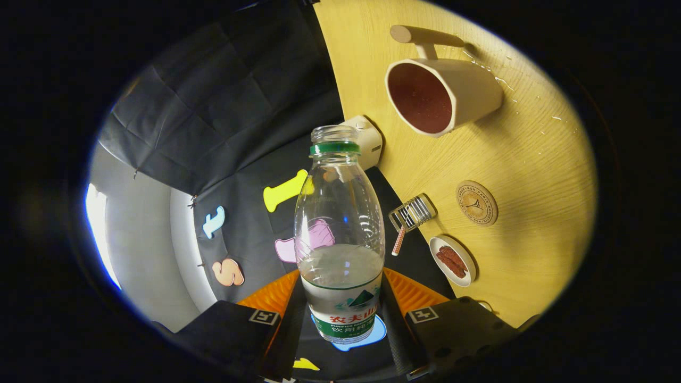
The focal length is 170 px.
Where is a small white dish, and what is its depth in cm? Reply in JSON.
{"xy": [453, 260], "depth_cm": 43.5}
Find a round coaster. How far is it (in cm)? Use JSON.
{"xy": [477, 202], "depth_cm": 24.7}
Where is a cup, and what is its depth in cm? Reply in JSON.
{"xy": [441, 96], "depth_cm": 13.2}
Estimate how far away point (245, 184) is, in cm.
96.2
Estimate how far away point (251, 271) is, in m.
0.741
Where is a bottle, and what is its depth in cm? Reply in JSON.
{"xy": [340, 234], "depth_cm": 9.8}
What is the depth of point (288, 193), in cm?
85.2
